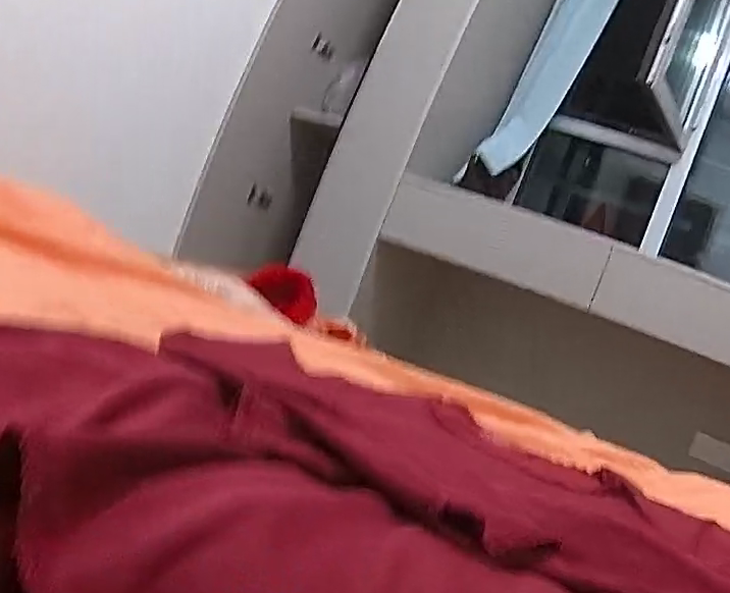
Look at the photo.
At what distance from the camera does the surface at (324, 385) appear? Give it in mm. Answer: Approx. 625mm.
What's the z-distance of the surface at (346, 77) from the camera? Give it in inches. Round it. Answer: Approx. 105in.
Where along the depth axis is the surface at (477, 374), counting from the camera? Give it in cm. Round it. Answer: Approx. 264cm.
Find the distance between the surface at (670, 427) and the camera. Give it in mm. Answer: Approx. 2294mm.
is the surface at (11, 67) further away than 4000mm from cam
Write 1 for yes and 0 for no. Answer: 0
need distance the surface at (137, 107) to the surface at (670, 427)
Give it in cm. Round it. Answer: Approx. 195cm.
